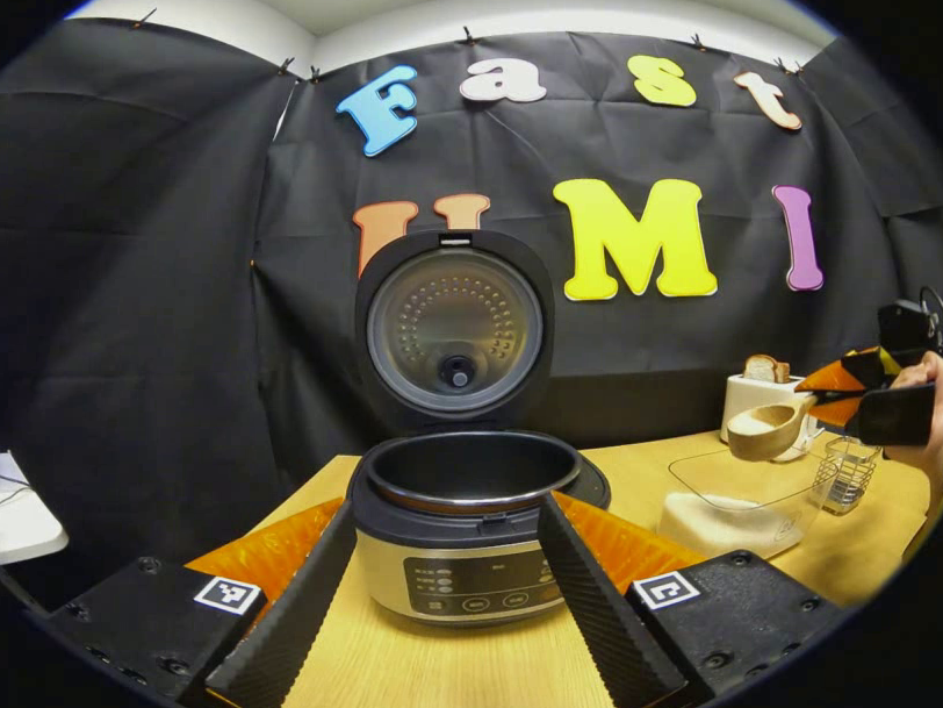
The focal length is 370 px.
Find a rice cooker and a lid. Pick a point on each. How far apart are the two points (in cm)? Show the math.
Rice cooker: pixel (451, 484), depth: about 38.1 cm
Lid: pixel (451, 292), depth: about 37.4 cm
Offset in the image plane: about 23.5 cm
Depth offset = 38.1 - 37.4 = 0.7 cm
Total distance = sqrt(offset in the image plane^2 + depth offset^2) = sqrt(23.5^2 + 0.7^2) = 23.5 cm
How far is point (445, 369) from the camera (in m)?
0.395
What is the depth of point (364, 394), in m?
0.744
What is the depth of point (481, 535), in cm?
19.9
